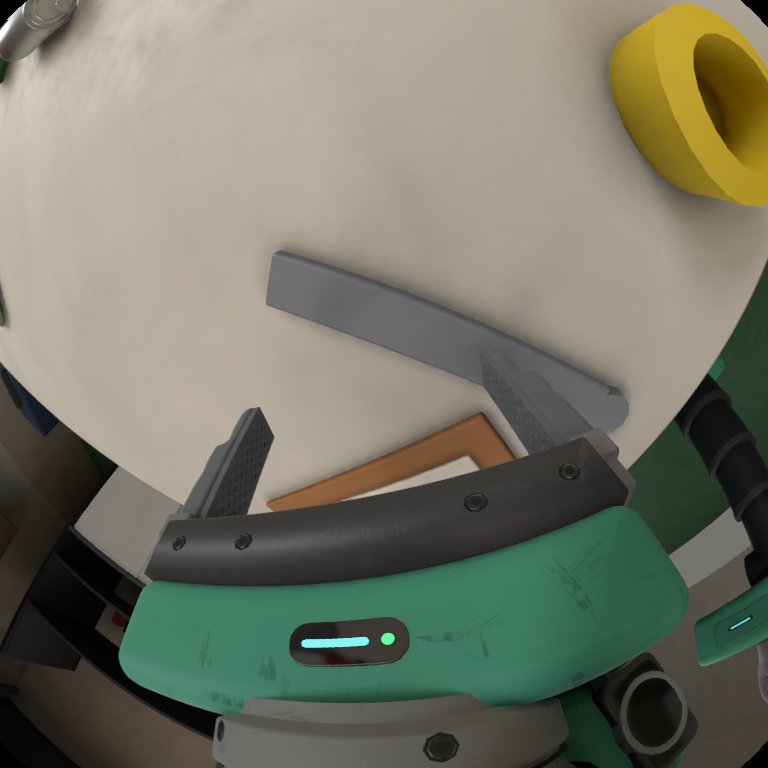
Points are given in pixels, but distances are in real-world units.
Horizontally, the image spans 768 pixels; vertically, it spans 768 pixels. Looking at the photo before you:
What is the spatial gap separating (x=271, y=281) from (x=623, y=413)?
238 millimetres

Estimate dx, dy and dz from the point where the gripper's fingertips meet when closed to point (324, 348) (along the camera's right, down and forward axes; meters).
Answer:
(-0.031, -0.029, 0.046)

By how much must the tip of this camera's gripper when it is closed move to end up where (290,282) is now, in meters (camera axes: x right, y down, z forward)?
(-0.046, -0.063, 0.012)

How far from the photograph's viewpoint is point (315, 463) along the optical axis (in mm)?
271

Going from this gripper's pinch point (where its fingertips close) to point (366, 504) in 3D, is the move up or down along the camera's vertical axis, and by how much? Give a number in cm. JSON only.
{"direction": "down", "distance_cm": 1.9}

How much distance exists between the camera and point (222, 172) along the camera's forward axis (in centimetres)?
13.9

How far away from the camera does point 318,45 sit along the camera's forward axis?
0.298 feet

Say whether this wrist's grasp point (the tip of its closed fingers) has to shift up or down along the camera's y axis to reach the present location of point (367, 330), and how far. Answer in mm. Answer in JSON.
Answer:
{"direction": "up", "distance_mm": 36}

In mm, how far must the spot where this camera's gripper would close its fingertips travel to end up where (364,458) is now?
115

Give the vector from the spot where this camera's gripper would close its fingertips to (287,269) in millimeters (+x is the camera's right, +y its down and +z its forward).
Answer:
(-47, -69, 8)

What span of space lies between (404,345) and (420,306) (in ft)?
0.08

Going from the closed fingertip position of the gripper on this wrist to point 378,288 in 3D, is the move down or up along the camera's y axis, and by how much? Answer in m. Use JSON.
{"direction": "up", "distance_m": 0.056}

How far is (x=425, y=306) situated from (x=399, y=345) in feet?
0.09

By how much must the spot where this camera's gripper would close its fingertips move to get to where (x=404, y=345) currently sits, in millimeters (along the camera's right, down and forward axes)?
(18, -28, 22)

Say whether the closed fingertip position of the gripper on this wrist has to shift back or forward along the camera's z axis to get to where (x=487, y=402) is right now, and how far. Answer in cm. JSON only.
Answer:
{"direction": "forward", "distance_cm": 4.6}

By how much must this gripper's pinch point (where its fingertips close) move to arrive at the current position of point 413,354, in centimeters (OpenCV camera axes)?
(2.3, -2.3, 2.5)

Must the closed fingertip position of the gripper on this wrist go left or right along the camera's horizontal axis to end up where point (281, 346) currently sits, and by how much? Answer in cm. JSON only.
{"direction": "left", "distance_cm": 6.2}

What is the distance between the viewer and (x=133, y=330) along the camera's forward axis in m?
0.23

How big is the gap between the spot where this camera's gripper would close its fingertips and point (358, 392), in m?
0.06

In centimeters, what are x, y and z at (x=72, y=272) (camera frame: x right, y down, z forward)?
(-32.5, -11.6, 20.0)
